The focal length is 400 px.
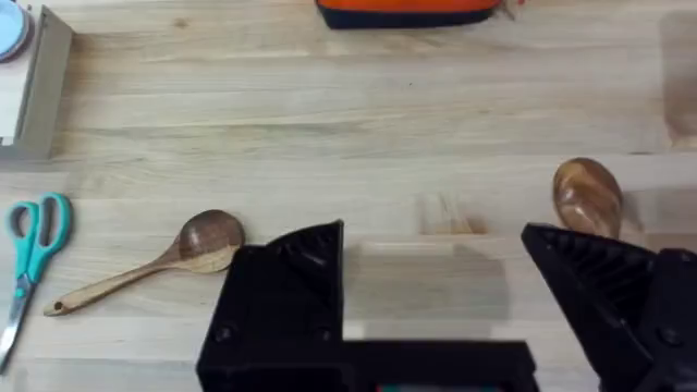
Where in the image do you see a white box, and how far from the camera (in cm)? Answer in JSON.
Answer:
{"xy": [39, 88], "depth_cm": 48.1}

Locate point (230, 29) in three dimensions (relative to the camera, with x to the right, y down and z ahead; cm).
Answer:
(-15.0, -22.2, 51.7)

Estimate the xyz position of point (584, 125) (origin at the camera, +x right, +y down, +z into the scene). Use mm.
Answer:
(273, -85, 454)

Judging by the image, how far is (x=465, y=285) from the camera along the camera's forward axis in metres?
0.426

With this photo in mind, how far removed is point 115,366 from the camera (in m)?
0.437

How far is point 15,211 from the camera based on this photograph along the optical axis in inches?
18.85

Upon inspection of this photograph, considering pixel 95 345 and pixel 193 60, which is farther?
pixel 193 60

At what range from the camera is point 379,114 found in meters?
0.475

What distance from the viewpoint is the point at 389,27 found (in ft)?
1.642

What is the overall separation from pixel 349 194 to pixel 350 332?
0.152 meters

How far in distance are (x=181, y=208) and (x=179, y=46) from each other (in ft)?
0.713

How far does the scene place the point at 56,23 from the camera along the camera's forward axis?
0.506 metres

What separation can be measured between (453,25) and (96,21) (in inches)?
18.65

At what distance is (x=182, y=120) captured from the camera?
1.619ft

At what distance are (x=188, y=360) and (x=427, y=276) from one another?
0.276 metres

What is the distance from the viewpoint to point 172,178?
18.81 inches

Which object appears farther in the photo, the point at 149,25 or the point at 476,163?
the point at 149,25
